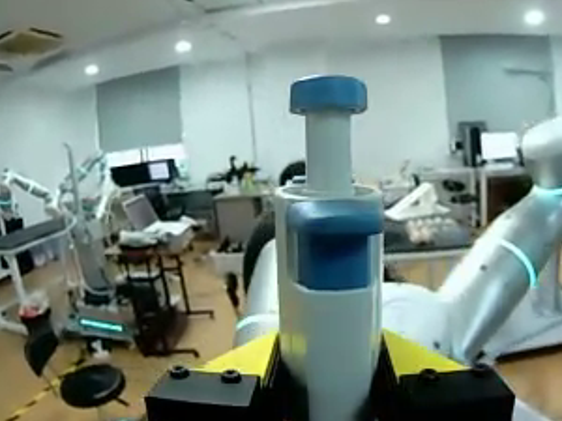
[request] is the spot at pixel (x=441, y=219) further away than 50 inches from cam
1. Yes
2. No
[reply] 1.
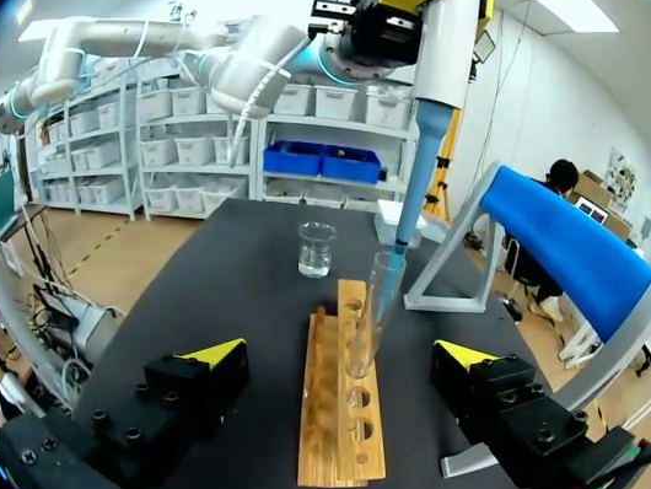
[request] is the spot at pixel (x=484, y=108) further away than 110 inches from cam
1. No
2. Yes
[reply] 1.
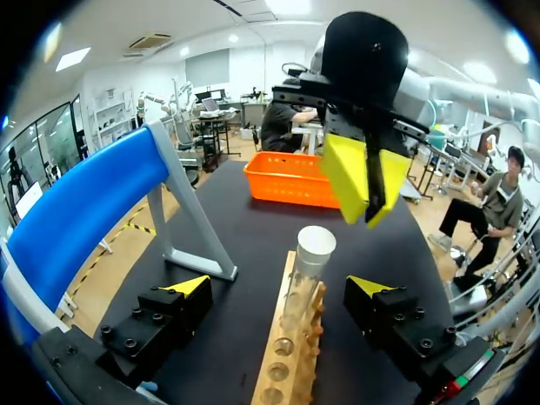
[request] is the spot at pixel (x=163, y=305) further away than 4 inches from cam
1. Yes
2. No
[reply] 2.
